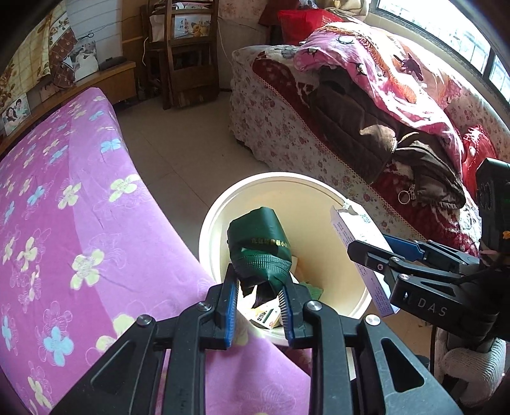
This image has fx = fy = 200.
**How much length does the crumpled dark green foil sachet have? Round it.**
2 inches

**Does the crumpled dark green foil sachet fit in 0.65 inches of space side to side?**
No

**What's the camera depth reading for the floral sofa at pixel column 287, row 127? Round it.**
24 inches

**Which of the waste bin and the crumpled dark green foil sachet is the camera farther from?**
The waste bin

